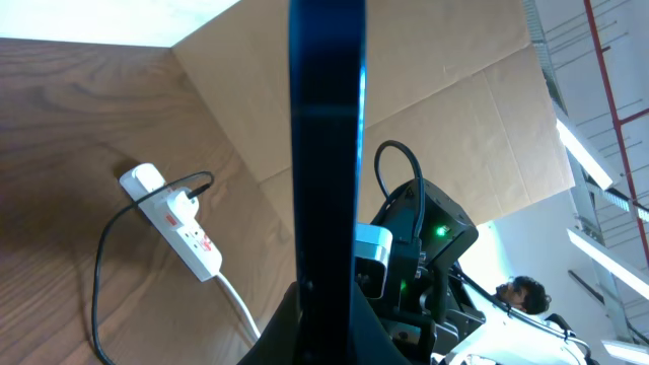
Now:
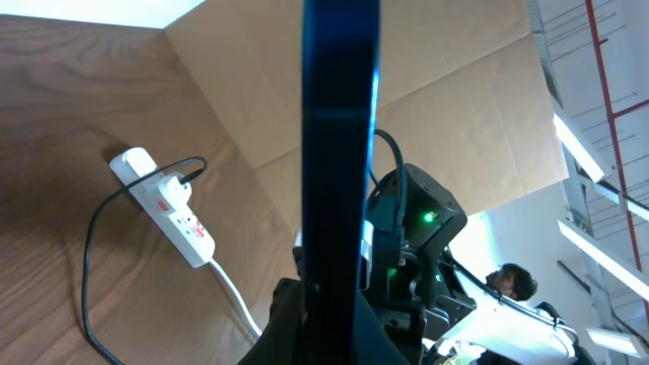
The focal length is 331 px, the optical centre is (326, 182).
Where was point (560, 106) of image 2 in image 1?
[564, 114]
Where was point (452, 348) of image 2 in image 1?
[463, 361]
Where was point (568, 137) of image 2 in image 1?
[573, 144]
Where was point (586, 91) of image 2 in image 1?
[590, 99]
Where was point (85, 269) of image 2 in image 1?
[96, 284]
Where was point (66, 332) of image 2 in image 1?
[77, 347]
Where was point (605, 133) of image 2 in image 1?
[612, 140]
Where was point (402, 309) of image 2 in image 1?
[412, 323]
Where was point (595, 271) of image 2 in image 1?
[608, 280]
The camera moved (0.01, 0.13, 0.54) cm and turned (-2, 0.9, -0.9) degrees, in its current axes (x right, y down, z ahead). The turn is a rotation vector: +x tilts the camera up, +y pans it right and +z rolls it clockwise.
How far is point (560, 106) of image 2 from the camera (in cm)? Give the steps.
Same point in image 1: (564, 114)
Lens distortion: small
Without the rotation = (564, 114) rotated by (2, -0.9, 0.9) degrees = (559, 106)
Shift in x = 559 - 560 = -1 px, too small to triangulate
Estimated depth ~ 336.1 cm
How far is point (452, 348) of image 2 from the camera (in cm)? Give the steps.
Same point in image 1: (463, 361)
Lens distortion: small
Without the rotation = (463, 361) rotated by (2, -0.9, 0.9) degrees = (452, 347)
Shift in y = 347 - 348 = -1 px, too small to triangulate
Estimated depth ~ 32.5 cm
